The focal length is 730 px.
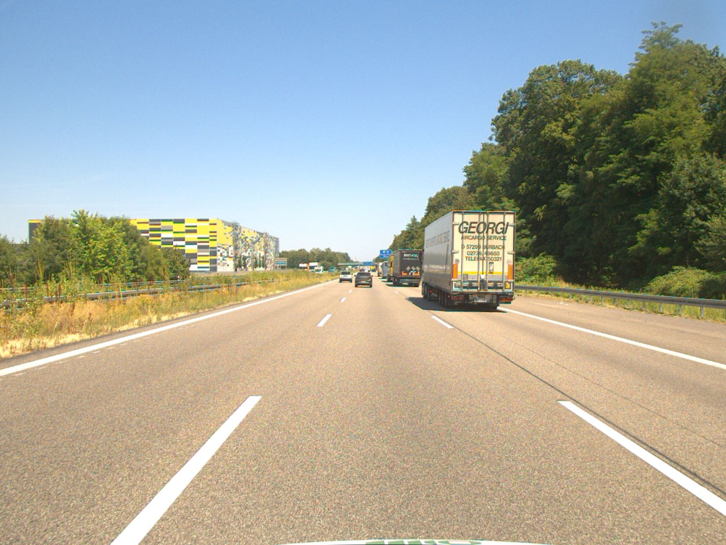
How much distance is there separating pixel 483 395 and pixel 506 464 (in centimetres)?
321

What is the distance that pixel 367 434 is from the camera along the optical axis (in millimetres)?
6816

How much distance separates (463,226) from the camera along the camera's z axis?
28.9 meters

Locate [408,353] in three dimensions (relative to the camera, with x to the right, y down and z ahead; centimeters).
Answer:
(85, 145, 1379)

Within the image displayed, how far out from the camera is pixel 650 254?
68.0 meters

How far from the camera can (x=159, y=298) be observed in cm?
2654

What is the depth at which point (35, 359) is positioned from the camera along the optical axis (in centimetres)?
1250

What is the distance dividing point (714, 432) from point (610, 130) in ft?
229

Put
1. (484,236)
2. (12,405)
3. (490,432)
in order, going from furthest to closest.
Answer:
(484,236)
(12,405)
(490,432)

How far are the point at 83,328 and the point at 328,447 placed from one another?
43.3 ft

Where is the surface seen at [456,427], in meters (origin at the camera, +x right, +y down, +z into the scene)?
(0.92, 1.45, 7.20)

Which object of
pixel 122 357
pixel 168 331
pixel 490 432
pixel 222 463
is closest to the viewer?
pixel 222 463

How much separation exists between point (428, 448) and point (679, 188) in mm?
61045

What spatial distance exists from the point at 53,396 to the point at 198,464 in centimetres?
398

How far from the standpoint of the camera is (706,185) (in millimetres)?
60787

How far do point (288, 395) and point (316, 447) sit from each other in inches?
103

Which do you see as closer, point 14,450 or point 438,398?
point 14,450

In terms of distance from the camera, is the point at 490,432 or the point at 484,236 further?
the point at 484,236

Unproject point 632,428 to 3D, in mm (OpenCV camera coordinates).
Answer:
(2715, 1503, 7320)

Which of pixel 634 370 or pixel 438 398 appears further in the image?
pixel 634 370

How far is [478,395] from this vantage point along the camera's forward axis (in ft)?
29.8

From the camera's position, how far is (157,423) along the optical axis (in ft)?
24.0

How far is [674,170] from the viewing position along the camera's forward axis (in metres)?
62.2
